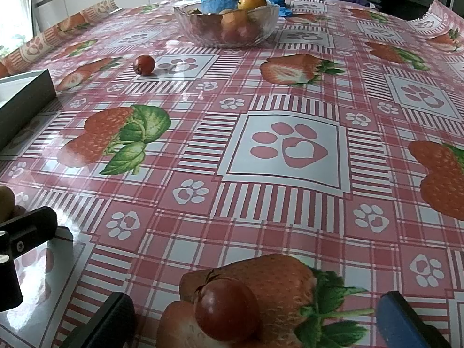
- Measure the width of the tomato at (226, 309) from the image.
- 2.3 centimeters
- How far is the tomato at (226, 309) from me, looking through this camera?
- I'd say 9.5 centimeters.
